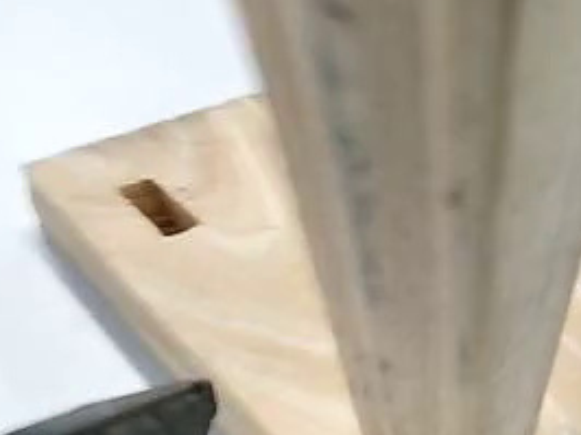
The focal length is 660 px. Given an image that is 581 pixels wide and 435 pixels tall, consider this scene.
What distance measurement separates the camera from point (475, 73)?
6.3cm

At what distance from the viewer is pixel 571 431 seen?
6.28 inches

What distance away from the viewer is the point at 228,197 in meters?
0.25

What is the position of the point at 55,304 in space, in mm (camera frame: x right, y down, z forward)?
(-81, 32, 248)

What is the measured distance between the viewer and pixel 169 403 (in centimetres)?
8.7

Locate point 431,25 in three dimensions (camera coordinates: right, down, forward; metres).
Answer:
(0.013, -0.017, 0.062)

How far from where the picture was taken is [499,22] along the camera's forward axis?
0.06m

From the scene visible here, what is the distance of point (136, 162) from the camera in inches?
10.52

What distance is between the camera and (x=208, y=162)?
26.7 centimetres

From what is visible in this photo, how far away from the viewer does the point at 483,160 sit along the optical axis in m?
0.07

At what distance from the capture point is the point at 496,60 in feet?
0.20

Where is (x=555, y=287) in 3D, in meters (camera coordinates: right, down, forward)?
(0.036, 0.009, 0.086)
